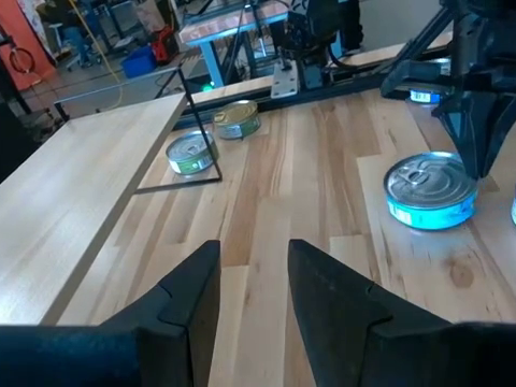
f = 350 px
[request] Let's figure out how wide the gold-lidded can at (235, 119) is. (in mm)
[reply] Roughly 78 millimetres
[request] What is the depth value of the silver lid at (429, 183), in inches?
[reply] Roughly 13.8 inches
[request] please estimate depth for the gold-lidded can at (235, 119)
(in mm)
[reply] Roughly 618 millimetres
